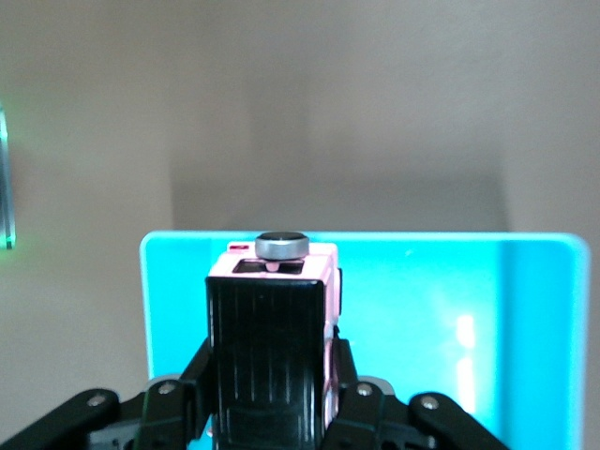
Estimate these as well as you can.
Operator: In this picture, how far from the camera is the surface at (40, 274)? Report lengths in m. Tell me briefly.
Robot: The camera is 0.452 m from the surface at (40, 274).
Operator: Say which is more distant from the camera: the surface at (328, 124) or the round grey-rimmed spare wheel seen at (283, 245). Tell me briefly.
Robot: The surface at (328, 124), by depth.
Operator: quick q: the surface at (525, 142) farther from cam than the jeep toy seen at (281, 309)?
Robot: Yes.
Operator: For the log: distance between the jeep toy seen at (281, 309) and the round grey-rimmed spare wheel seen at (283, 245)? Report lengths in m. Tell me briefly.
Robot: Roughly 0.025 m in a straight line.
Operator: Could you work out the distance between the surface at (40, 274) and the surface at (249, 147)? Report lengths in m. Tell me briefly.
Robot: I get 0.318 m.
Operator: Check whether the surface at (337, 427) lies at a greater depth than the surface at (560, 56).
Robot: No.
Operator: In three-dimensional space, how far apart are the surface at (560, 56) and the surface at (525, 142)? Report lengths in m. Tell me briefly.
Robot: I'd say 0.075 m.
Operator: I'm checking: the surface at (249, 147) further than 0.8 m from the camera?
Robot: No.
